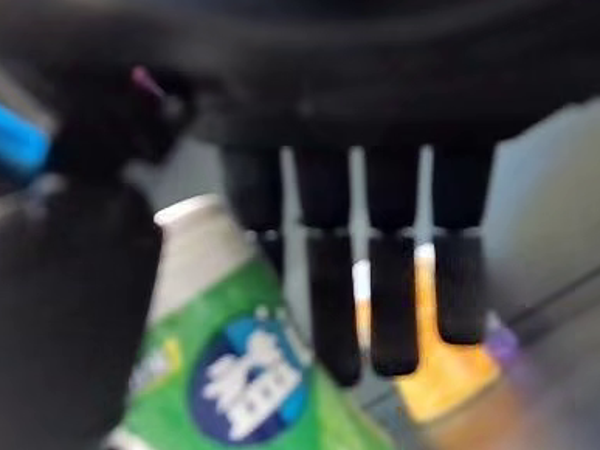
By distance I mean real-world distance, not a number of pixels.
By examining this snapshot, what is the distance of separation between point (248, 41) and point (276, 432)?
71mm

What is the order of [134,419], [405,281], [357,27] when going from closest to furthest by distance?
1. [357,27]
2. [134,419]
3. [405,281]

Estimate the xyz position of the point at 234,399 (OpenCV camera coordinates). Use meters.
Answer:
(-0.012, 0.033, 0.091)

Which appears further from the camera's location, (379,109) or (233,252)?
(233,252)

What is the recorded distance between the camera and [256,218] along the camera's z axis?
0.131 meters

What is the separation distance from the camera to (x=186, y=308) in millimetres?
92

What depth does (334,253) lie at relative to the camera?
12.5cm

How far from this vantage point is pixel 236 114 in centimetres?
7.1

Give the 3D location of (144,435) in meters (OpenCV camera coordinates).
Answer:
(-0.028, 0.039, 0.090)

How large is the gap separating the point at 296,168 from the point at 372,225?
0.084ft

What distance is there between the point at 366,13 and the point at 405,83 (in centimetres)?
1.2

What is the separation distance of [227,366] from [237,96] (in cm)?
5.2

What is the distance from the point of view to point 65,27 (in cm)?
5.7

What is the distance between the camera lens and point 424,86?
61 mm

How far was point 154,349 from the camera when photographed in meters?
0.089

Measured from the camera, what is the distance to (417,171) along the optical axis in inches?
4.69

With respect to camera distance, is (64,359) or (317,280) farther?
(317,280)

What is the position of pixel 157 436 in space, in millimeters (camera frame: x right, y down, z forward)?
(-26, 39, 90)

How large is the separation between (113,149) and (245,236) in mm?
43

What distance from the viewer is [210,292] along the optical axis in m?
0.094

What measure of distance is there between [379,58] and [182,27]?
2.2cm

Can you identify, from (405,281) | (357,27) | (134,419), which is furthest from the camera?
(405,281)

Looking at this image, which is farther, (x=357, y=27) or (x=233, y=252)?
(x=233, y=252)
